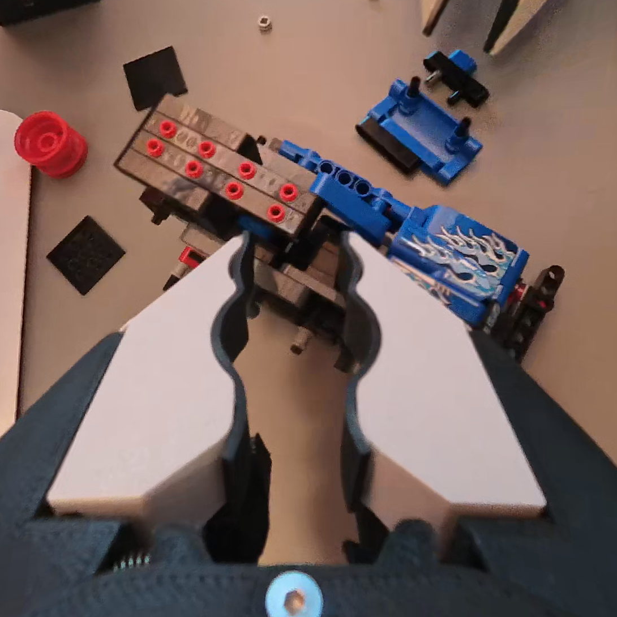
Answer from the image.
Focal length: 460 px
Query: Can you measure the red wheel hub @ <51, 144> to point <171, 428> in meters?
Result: My estimate is 0.239 metres.
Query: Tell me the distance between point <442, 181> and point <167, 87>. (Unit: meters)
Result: approx 0.165 metres
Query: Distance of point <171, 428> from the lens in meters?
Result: Close to 0.074 metres.
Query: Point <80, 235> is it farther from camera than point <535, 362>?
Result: yes
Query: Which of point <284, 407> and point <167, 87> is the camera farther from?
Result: Point <167, 87> sits farther back.
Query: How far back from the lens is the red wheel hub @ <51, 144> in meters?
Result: The camera is 0.247 metres from the red wheel hub @ <51, 144>.
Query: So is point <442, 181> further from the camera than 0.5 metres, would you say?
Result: no
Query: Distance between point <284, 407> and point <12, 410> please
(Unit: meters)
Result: The distance is about 0.138 metres.
